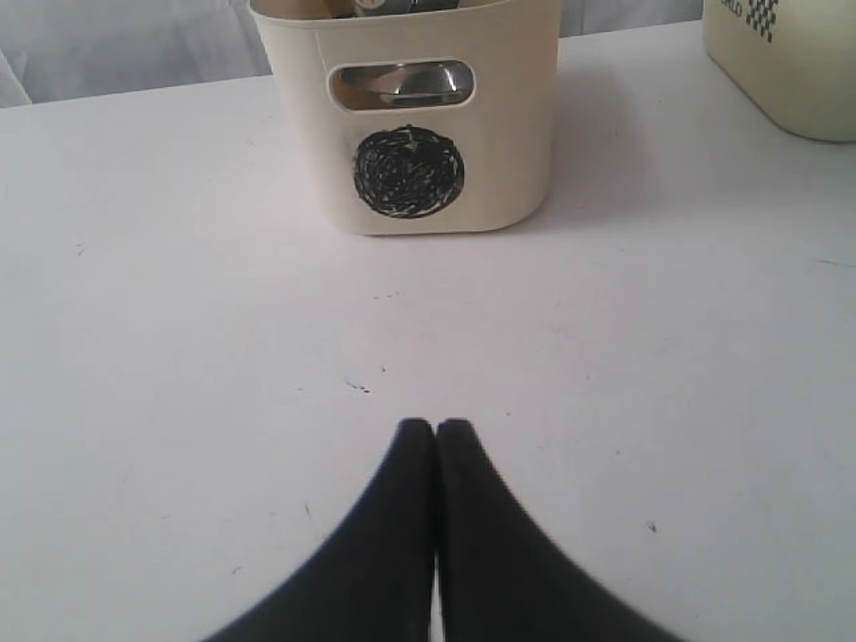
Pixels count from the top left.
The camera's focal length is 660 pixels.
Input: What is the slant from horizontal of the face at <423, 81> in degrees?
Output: approx. 50°
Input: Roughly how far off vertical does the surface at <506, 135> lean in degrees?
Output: approx. 7°
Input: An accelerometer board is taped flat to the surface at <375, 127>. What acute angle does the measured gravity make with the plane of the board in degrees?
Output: approx. 3°
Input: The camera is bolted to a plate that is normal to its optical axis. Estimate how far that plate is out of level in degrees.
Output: approx. 49°
